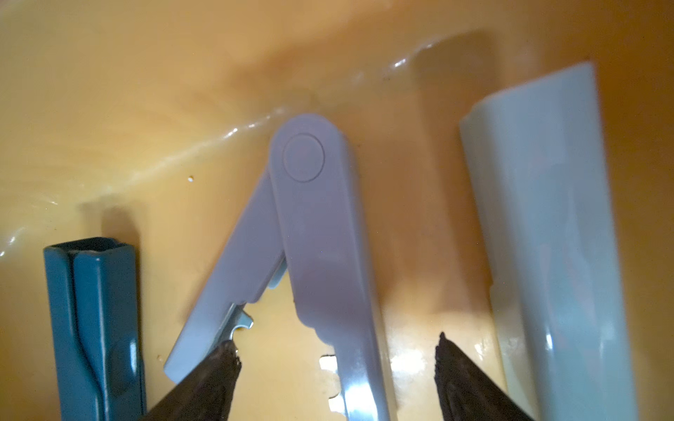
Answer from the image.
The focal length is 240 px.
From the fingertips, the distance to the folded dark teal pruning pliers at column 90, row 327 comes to 13.3 cm.
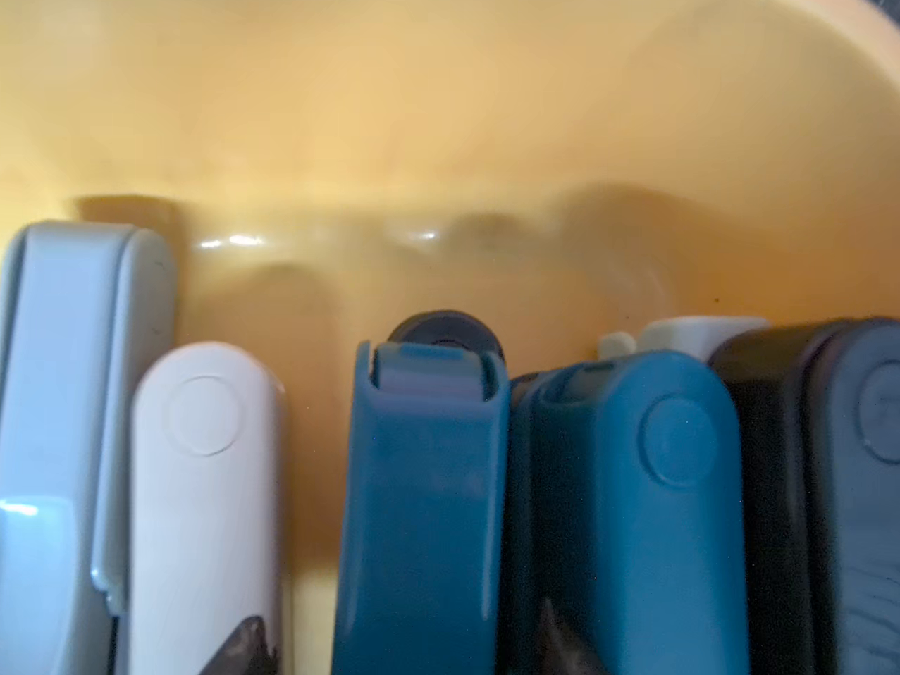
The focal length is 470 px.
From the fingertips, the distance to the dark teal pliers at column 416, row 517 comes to 3.2 cm.
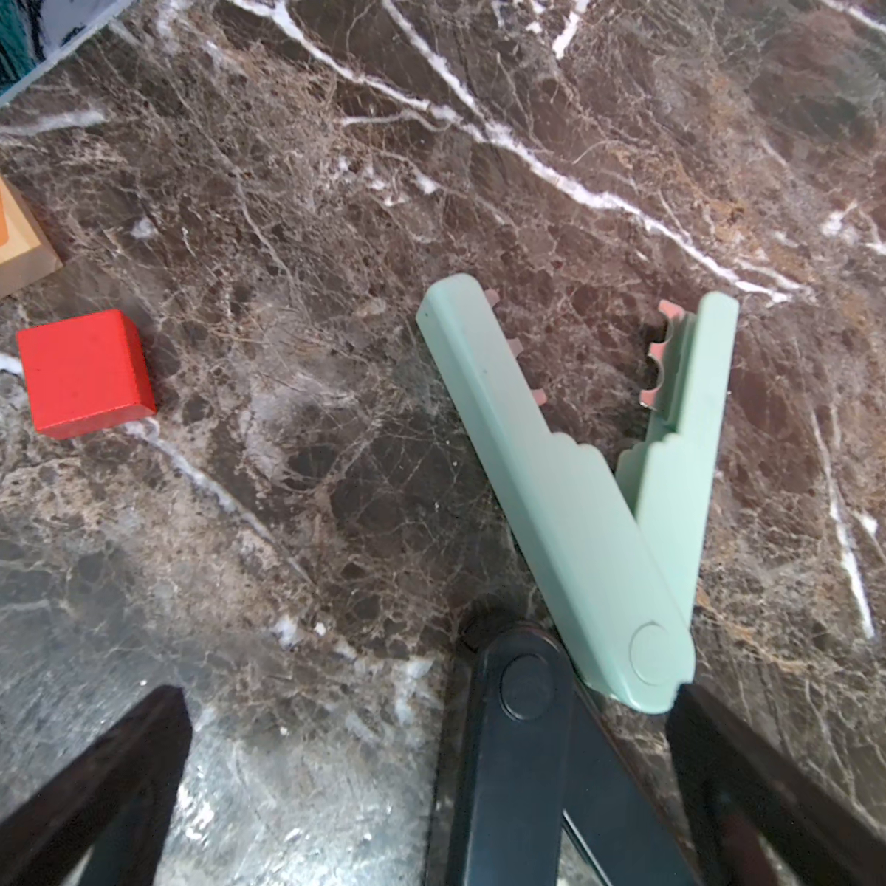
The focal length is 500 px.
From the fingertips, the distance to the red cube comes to 13.3 cm.
